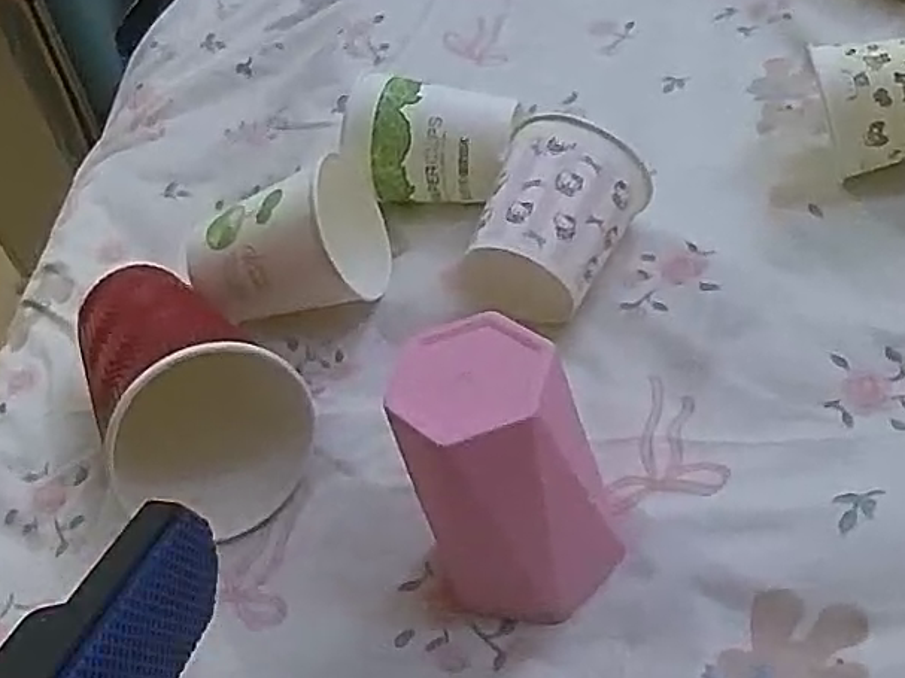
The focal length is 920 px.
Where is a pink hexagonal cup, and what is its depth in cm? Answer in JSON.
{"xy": [482, 410], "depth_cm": 25.3}
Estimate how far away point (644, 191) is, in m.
0.41
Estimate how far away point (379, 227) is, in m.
0.44
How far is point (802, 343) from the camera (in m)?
0.37
